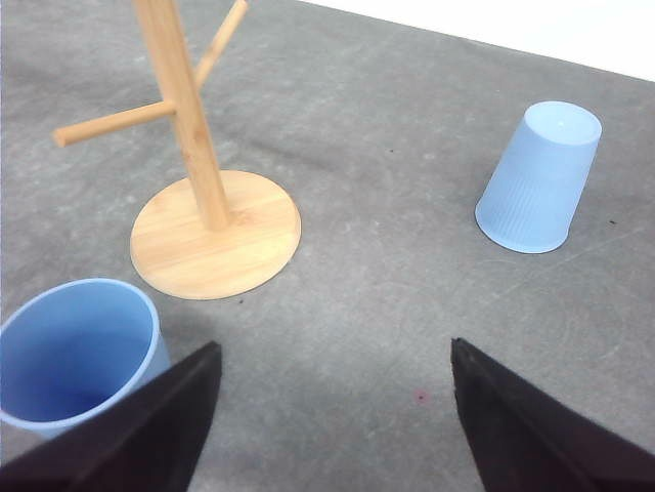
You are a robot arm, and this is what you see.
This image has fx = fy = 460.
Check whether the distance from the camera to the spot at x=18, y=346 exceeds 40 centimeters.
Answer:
No.
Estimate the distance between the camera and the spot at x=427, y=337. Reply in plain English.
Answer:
35.5 centimeters or so.
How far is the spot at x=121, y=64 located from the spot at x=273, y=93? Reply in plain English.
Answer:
I get 22.0 centimeters.
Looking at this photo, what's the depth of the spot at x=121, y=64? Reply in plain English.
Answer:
The spot at x=121, y=64 sits about 62.0 centimeters away.
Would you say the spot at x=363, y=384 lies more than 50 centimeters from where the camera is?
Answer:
No.
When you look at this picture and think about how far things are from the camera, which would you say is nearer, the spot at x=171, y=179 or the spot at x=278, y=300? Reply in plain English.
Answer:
The spot at x=278, y=300 is closer to the camera.
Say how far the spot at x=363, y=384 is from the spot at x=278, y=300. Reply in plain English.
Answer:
That's roughly 9.7 centimeters.
